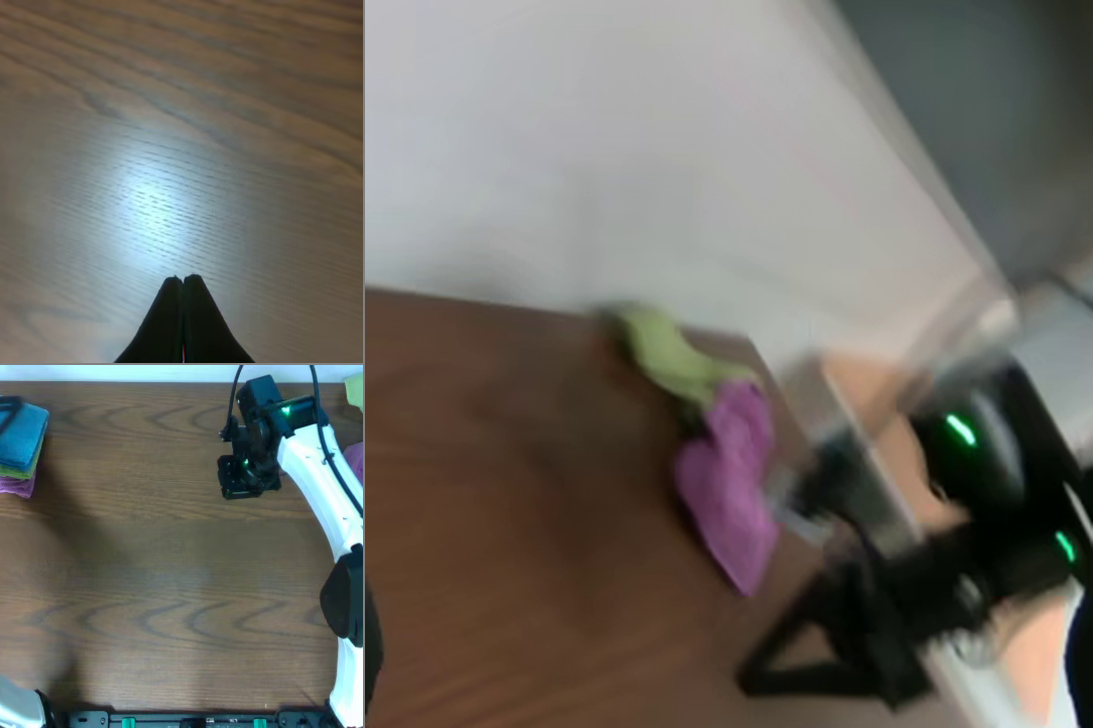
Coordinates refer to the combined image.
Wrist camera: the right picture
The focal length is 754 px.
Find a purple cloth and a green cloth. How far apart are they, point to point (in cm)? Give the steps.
Purple cloth: at (733, 486), depth ≈ 81.6 cm
Green cloth: at (662, 352), depth ≈ 85.0 cm
Difference across the image ≈ 16.6 cm
Depth difference = 85.0 − 81.6 = 3.4 cm
Total distance = √(difference across the image² + depth difference²) = √(16.6² + 3.4²) = 16.9 cm
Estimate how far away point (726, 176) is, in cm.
74.2
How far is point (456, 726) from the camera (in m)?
0.424
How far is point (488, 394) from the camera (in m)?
0.620
